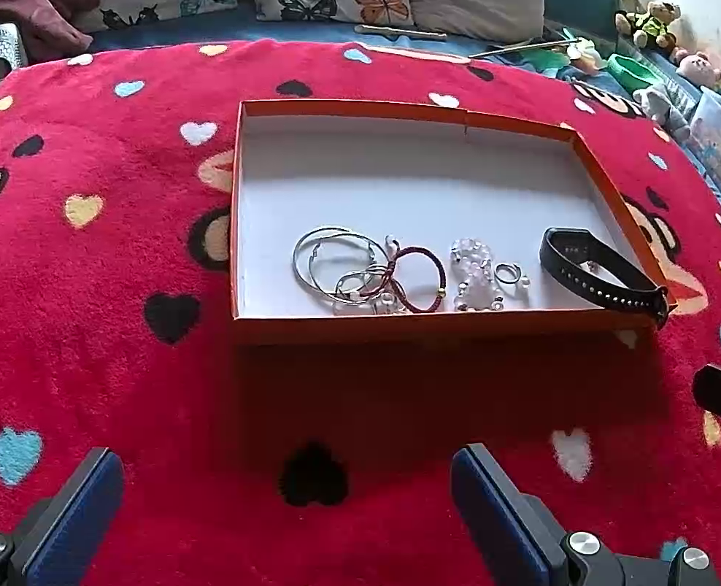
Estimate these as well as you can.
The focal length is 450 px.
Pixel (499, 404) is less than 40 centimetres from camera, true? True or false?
True
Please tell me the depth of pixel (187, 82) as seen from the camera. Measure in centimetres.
Maybe 36.2 centimetres.
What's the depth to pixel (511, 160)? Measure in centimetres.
35.7 centimetres from the camera.
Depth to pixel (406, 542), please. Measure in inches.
Close to 7.2 inches.
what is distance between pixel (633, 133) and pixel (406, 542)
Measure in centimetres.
My estimate is 55.8 centimetres.
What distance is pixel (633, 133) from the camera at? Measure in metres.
0.484 metres.
